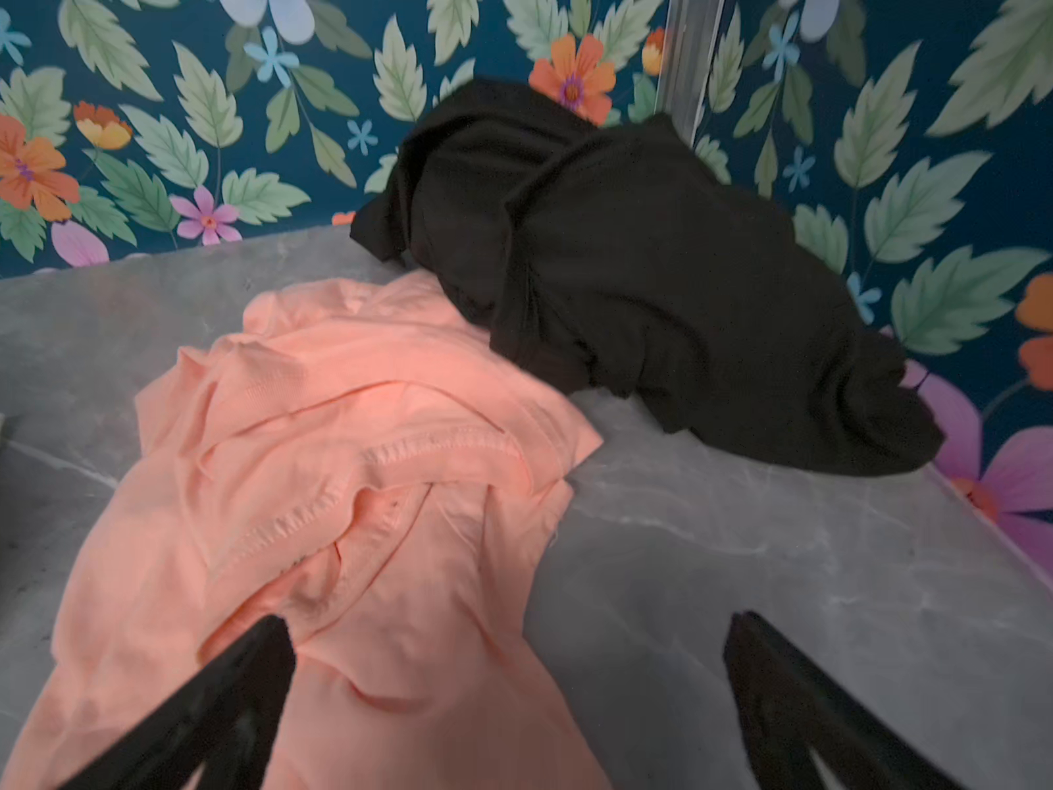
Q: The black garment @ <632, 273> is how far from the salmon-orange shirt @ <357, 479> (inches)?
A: 5.7in
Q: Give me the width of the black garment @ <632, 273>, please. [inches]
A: 4.7in
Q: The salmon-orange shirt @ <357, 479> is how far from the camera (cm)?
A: 19.6cm
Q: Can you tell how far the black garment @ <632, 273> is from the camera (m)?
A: 0.182m
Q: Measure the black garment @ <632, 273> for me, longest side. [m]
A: 0.277m
